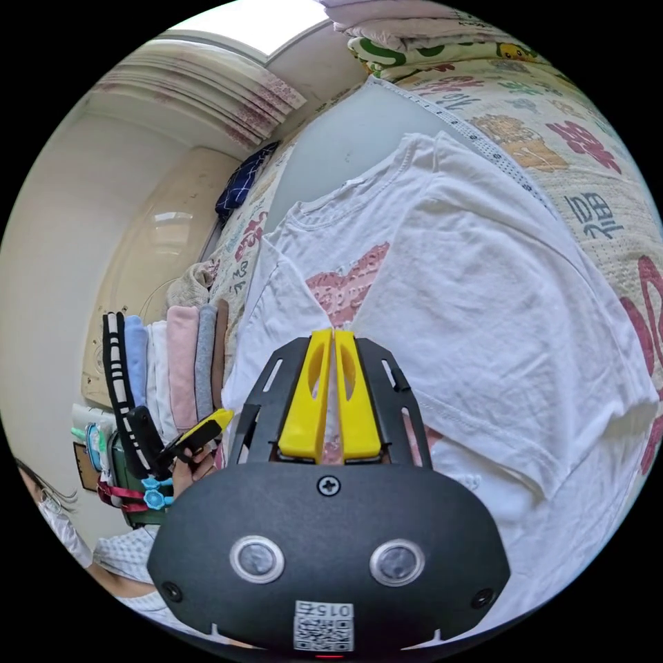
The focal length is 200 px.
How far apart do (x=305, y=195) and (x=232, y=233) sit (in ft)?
2.234

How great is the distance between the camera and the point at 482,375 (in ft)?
0.406

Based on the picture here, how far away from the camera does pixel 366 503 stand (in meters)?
0.040

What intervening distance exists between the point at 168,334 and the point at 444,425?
669 millimetres

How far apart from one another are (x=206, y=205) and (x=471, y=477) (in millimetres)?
1981

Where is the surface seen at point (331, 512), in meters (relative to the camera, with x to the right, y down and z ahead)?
(0.001, 0.045, 0.038)

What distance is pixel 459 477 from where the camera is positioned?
0.368 feet

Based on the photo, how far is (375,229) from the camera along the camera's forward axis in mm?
230

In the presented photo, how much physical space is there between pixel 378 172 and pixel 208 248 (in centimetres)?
145.2

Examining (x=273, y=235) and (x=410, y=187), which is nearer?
(x=410, y=187)

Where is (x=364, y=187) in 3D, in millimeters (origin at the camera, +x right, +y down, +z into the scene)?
(59, -245, 262)

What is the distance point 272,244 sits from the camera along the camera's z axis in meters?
0.425

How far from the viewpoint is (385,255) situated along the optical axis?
0.690ft

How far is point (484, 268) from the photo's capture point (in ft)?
0.446

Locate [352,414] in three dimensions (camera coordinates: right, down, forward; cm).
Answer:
(0.9, 3.0, 7.2)

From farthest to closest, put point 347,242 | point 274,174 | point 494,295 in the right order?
1. point 274,174
2. point 347,242
3. point 494,295

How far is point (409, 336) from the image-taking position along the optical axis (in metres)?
0.173

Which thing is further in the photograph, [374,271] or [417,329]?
[374,271]

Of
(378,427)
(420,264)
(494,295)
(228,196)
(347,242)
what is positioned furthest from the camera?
(228,196)

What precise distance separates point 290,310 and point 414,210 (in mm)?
226

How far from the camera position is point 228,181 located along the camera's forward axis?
1224 mm

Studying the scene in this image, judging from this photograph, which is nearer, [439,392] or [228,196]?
[439,392]

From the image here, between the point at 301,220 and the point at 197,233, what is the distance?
1.379 meters
